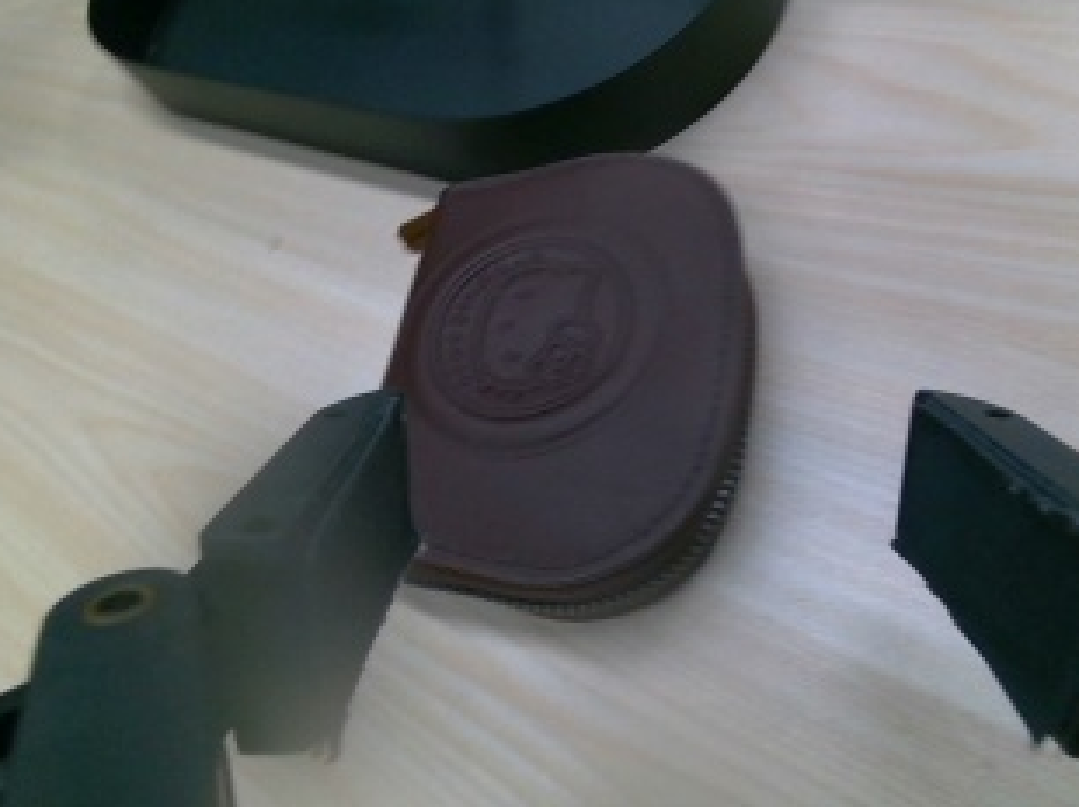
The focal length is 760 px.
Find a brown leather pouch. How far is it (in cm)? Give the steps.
Location: (569, 370)
Endpoints: (395, 387), (750, 387)
Size in the image = 750 - 395 = 355 px
Actual size ~ 8.0 cm
Depth = focal length * actual size / size in the image = 760 * 8.0 / 355 = 17.1 cm
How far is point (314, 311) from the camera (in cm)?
23.0
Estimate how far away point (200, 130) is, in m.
0.295
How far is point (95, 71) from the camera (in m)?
0.345
